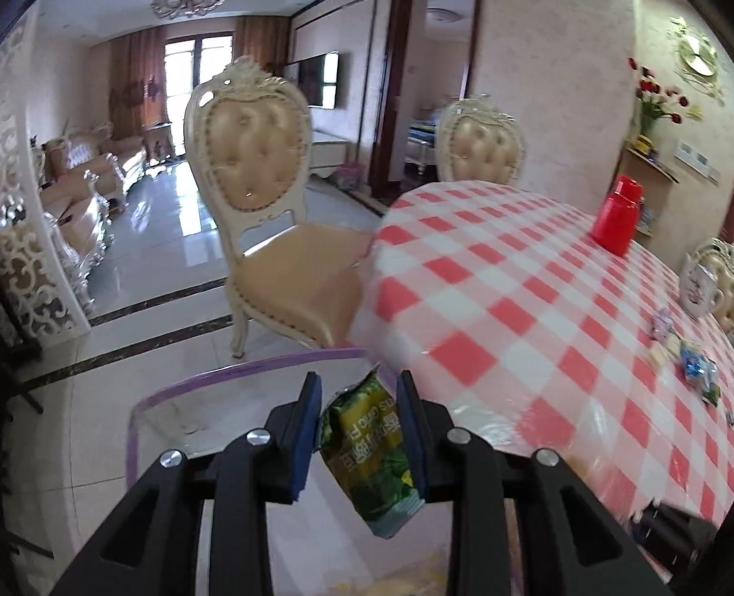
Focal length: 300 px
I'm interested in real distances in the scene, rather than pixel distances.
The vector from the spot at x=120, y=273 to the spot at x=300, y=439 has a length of 86 inches.
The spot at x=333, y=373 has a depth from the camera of 12 inches.
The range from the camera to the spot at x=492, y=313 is 14 inches.
